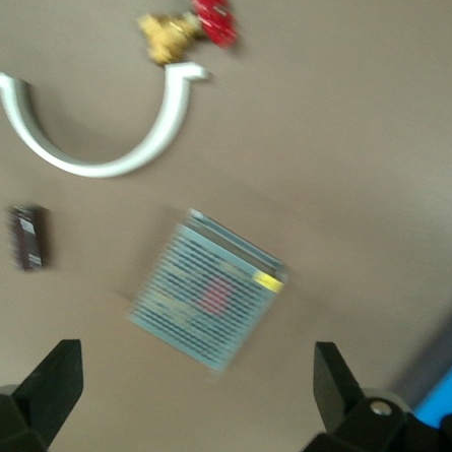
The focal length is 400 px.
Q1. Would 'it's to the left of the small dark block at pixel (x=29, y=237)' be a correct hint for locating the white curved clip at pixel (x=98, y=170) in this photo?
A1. No.

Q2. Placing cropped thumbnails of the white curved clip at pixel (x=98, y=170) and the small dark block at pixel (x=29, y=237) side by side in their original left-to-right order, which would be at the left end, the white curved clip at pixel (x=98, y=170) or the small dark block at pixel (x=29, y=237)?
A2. The small dark block.

